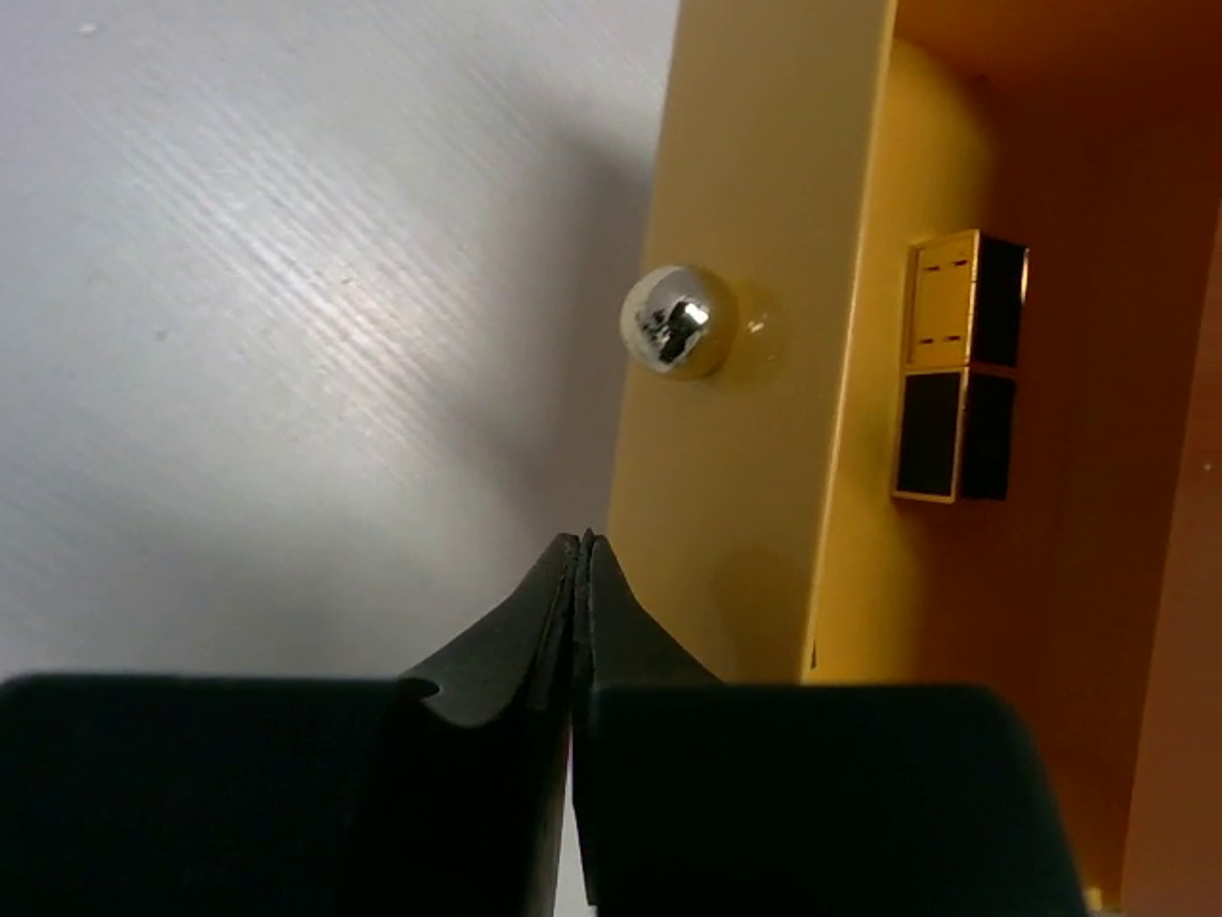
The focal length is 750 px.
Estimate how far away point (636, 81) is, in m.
0.29
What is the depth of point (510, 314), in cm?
27.1
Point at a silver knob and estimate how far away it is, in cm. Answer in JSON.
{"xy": [676, 316], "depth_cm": 14.0}
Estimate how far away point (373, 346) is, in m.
0.25
